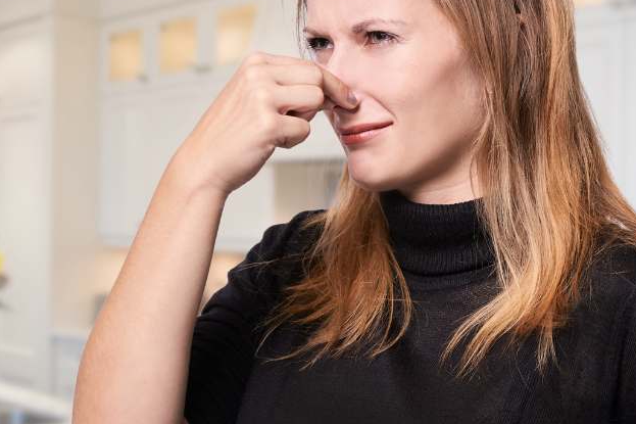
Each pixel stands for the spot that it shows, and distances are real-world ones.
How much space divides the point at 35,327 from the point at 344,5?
4.43 meters

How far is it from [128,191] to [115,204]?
15 cm

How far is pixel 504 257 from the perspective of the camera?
793 mm

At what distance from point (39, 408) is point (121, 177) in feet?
7.03

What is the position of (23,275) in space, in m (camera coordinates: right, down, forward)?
(-1.53, 0.33, 4.99)

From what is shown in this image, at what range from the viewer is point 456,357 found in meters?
0.77

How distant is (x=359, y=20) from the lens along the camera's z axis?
30.1 inches

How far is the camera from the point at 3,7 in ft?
16.9

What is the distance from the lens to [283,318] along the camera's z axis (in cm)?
89

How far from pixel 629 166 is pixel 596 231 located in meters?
2.16

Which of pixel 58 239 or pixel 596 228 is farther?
pixel 58 239

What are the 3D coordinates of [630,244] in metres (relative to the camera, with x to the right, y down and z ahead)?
(0.25, 0.03, 0.77)

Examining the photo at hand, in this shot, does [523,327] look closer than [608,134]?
Yes

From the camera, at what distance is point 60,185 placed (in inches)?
191

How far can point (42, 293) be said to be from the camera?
4.84 metres

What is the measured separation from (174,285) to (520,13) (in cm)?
37

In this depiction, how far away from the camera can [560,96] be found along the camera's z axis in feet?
2.69

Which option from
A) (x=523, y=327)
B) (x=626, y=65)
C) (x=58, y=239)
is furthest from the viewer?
(x=58, y=239)

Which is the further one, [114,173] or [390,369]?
[114,173]

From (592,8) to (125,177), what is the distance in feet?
8.77

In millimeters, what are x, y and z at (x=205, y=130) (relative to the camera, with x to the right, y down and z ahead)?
(-92, -67, 790)

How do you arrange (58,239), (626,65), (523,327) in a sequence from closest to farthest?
(523,327), (626,65), (58,239)

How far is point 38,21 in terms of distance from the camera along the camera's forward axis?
4.93 meters
